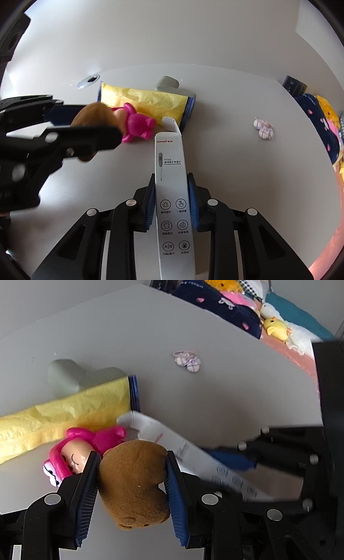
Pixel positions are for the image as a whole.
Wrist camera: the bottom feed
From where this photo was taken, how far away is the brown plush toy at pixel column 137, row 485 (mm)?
92 millimeters
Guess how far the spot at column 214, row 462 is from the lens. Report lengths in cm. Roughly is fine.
17 centimeters
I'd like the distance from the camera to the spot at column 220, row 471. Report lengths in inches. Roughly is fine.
7 inches
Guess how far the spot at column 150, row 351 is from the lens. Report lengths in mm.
286 millimeters
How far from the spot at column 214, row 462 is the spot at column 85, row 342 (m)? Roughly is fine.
0.22 meters
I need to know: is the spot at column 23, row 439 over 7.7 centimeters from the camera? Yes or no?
Yes
